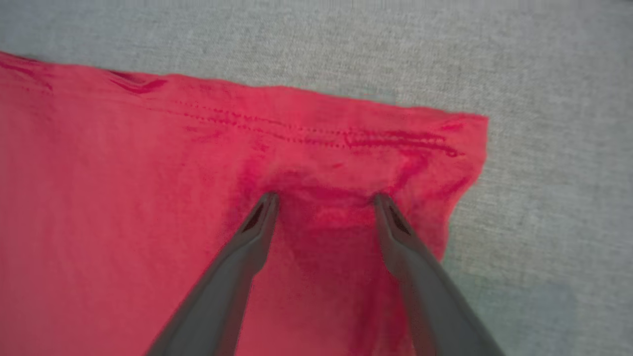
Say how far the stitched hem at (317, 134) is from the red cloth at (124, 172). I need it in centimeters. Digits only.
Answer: 10.1
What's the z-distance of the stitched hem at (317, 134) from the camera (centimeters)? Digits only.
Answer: 11.2
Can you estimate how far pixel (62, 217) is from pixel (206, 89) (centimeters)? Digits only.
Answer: 10.4
